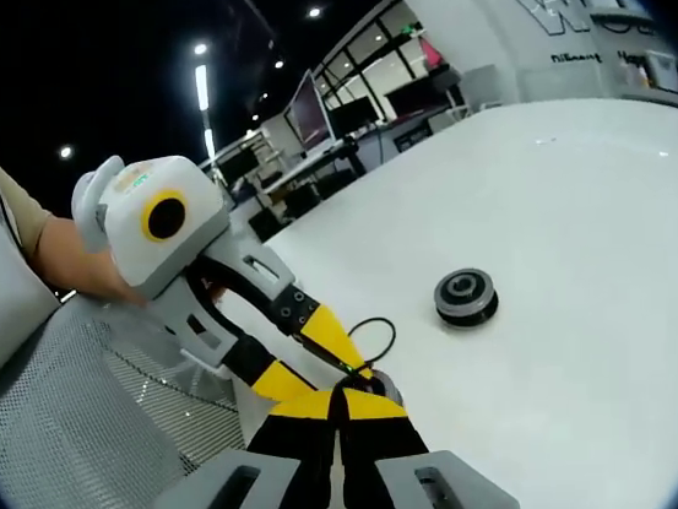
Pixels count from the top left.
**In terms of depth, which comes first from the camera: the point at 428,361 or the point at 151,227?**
The point at 151,227

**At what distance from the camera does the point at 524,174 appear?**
26.7 cm

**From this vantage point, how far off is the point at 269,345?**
25.3 cm

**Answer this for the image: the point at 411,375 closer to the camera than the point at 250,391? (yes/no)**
Yes

